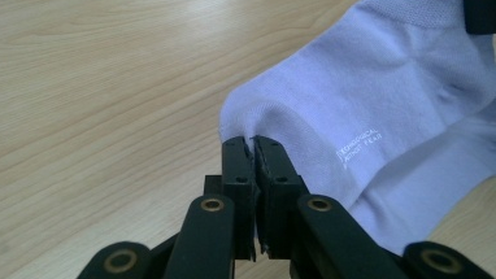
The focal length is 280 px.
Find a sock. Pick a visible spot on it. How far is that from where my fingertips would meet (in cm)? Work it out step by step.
Where the fingertips would meet: at (244, 162), depth ≈ 11.4 cm
Sock: at (370, 91), depth ≈ 14.7 cm
Forward = object depth - fingertip depth = 14.7 - 11.4 = 3.3 cm
Right of the fingertips ≈ 6.9 cm
Down from the fingertips ≈ -3.5 cm
Straight-line distance = √(forward² + right² + down²) = √(3.3² + 6.9² + (-3.5)²) = 8.4 cm
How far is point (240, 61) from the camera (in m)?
0.243
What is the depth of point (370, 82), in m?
0.146
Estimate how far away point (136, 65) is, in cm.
23.1
